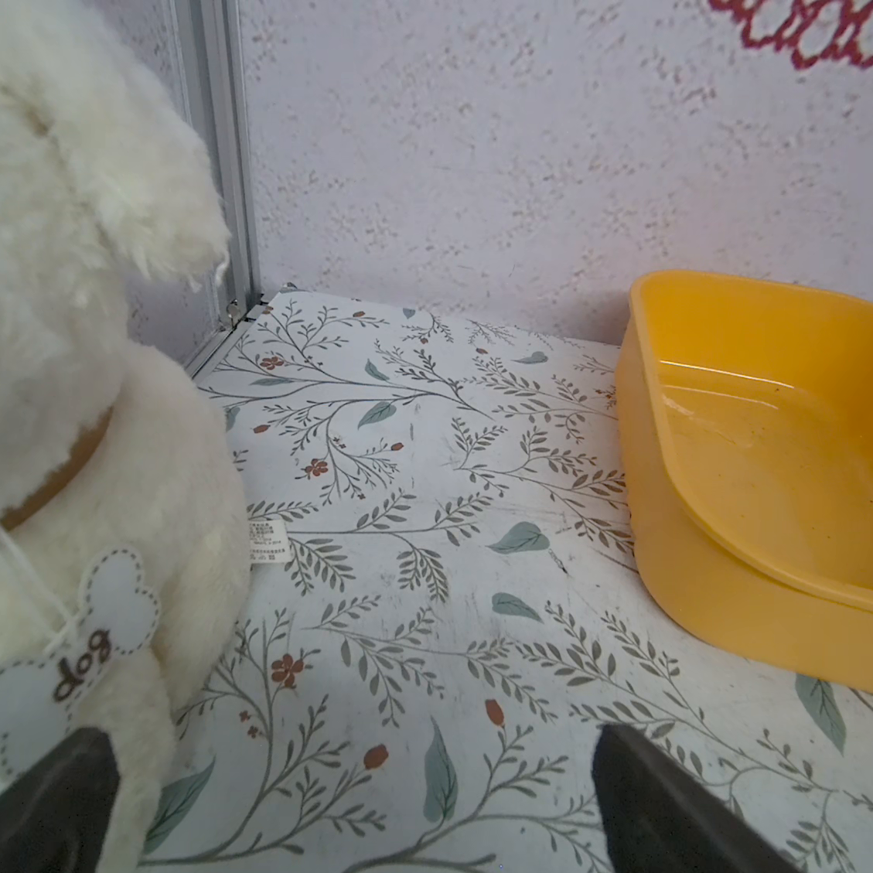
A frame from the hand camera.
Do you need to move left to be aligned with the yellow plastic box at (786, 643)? no
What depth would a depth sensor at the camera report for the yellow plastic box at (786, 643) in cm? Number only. 20.3
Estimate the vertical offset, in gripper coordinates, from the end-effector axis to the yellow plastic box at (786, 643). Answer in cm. 6.3 down
